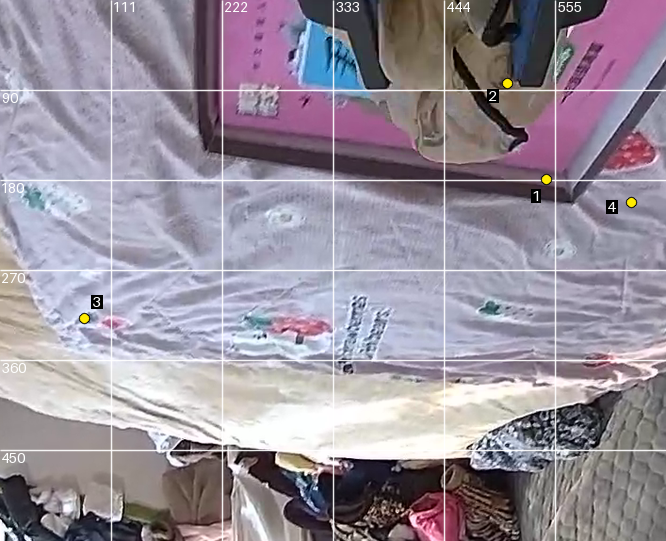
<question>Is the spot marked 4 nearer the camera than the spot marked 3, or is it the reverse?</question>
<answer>Going with the spot marked 4.</answer>
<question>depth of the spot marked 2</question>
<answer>About 10.8 centimeters from the camera.</answer>
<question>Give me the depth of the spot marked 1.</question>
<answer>45.4 centimeters from the camera.</answer>
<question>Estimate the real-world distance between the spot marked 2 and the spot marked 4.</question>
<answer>Around 44.4 centimeters, point to point.</answer>
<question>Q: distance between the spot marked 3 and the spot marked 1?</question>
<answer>Straight line: 64.7 centimeters.</answer>
